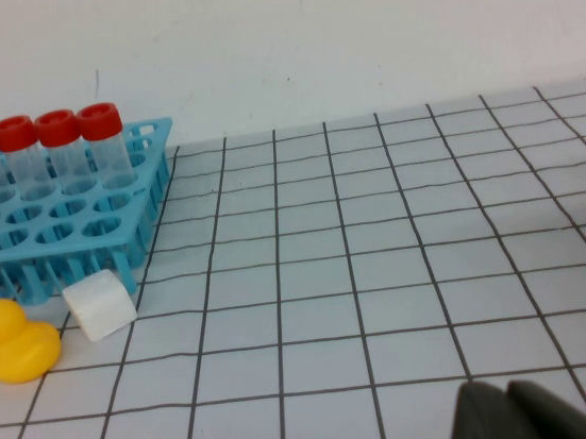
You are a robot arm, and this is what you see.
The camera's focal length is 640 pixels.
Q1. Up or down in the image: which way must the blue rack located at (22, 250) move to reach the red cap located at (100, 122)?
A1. up

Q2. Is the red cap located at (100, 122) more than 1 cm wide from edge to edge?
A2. Yes.

